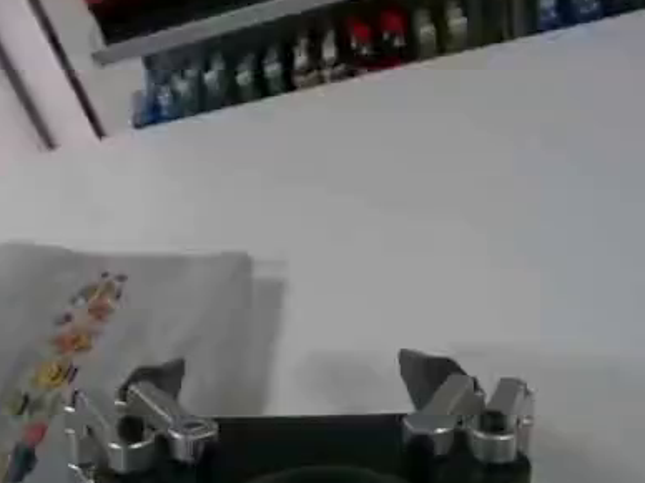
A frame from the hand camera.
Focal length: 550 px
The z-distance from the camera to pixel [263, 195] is 41.6 centimetres.
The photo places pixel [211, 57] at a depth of 144.9 centimetres.
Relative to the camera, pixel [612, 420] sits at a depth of 21.6 centimetres.
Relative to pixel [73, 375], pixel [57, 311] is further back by 5.5 centimetres.
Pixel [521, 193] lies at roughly 34.3 centimetres from the camera.
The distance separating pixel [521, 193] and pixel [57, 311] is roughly 31.0 centimetres.
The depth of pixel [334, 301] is 30.5 centimetres.
